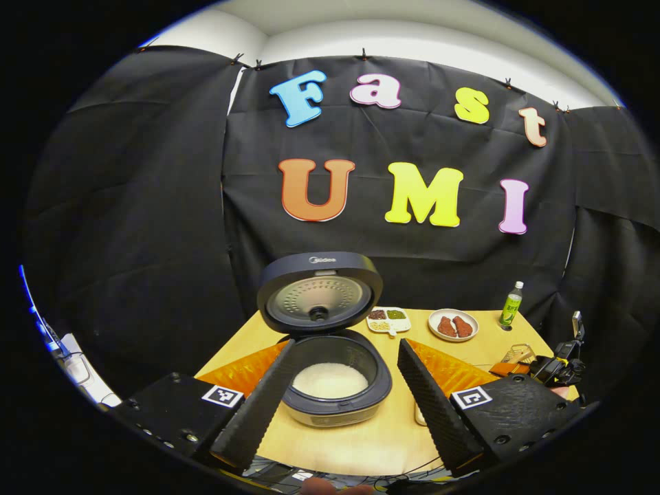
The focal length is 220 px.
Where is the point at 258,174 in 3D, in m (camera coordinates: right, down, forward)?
(-0.311, -0.349, 0.852)

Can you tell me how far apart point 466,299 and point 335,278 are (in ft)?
2.69

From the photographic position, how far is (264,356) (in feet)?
0.38

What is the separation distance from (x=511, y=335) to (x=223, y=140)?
4.857ft

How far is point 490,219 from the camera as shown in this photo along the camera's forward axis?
2.447 ft

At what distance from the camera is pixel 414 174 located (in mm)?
788

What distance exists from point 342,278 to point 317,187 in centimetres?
60.7

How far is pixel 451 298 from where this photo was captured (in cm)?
86.2

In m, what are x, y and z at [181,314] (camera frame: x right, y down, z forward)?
(-0.624, 0.302, 0.712)

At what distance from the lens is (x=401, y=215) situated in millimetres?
838

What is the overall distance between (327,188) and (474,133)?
2.319 ft

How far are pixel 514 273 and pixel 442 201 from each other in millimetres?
526

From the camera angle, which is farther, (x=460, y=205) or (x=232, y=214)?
(x=232, y=214)

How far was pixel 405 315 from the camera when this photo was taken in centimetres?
71.3

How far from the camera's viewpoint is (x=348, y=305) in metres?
0.42

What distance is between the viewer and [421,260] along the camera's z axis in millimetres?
854

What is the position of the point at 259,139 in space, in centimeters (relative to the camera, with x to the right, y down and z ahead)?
(-31.9, -52.5, 81.3)

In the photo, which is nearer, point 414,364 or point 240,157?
point 414,364

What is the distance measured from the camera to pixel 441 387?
0.242 feet

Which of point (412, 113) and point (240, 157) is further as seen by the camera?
point (240, 157)

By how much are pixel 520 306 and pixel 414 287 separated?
1.948 feet
